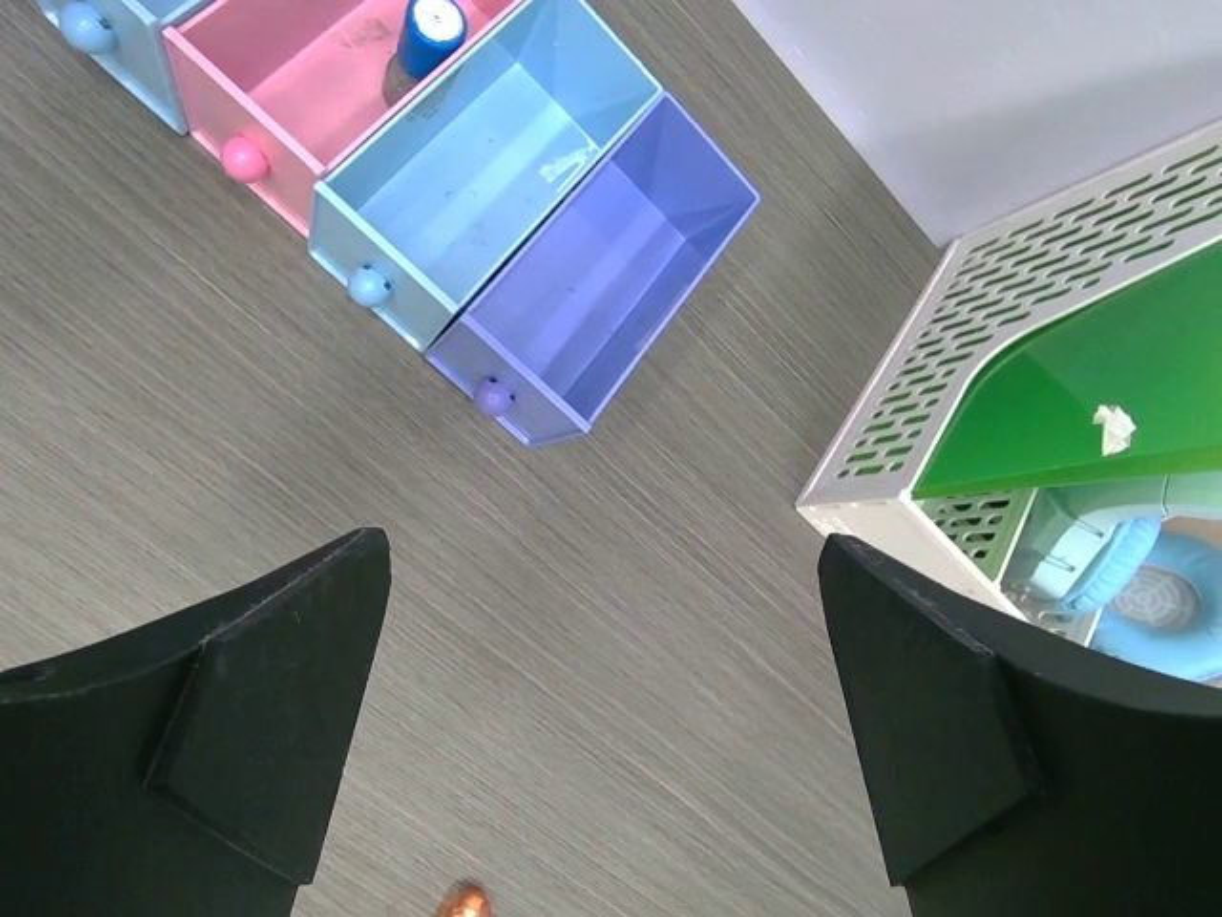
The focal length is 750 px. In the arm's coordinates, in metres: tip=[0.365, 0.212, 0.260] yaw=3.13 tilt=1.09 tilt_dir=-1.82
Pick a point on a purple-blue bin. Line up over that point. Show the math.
Purple-blue bin: pixel (554, 335)
Spot straight below the gripper: (406, 568)
Error right in the picture ≈ 0.071 m
Error up in the picture ≈ 0.126 m
Picture right, in the arm's axes = (cos(yaw), sin(yaw)) = (cos(3.13), sin(3.13)) = (-1.000, 0.012)
Picture up, in the arm's axes = (-sin(yaw), cos(yaw)) = (-0.012, -1.000)
Move = error right · picture right + error up · picture up = 0.071 · (-1.000, 0.012) + 0.126 · (-0.012, -1.000) = (-0.073, -0.125) m
Goal = tip + move = (0.365, 0.212) + (-0.073, -0.125) = (0.292, 0.087) m
Distance to move = √((-0.073)² + (-0.125)²) = 0.145 m
Lined up to begin with (within 0.02 m)? 0.145 ≥ 0.02, so no
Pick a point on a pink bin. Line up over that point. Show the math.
Pink bin: pixel (281, 77)
Spot straight below the gripper: (406, 568)
Error right in the picture ≈ -0.075 m
Error up in the picture ≈ 0.235 m
Picture right, in the arm's axes = (cos(yaw), sin(yaw)) = (cos(3.13), sin(3.13)) = (-1.000, 0.012)
Picture up, in the arm's axes = (-sin(yaw), cos(yaw)) = (-0.012, -1.000)
Move = error right · picture right + error up · picture up = -0.075 · (-1.000, 0.012) + 0.235 · (-0.012, -1.000) = (0.072, -0.236) m
Goal = tip + move = (0.365, 0.212) + (0.072, -0.236) = (0.437, -0.024) m
Distance to move = √(0.072² + (-0.236)²) = 0.247 m
Lined up to begin with (within 0.02 m)? 0.247 ≥ 0.02, so no
